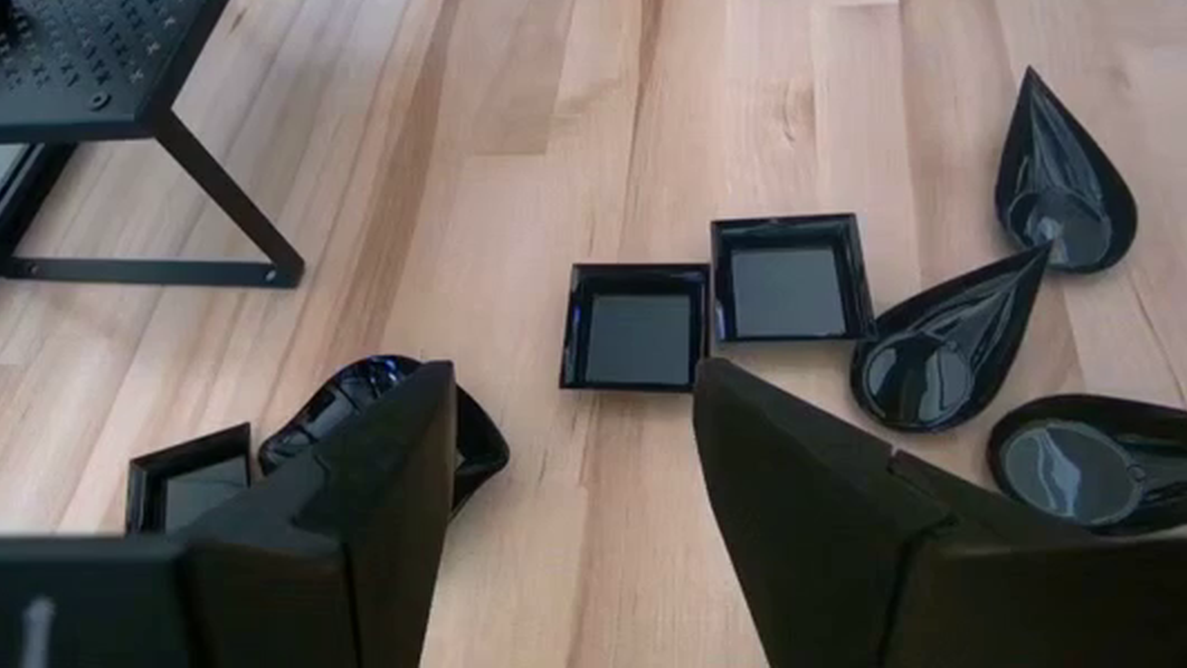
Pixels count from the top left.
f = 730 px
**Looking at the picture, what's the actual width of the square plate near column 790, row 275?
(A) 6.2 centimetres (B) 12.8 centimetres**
A

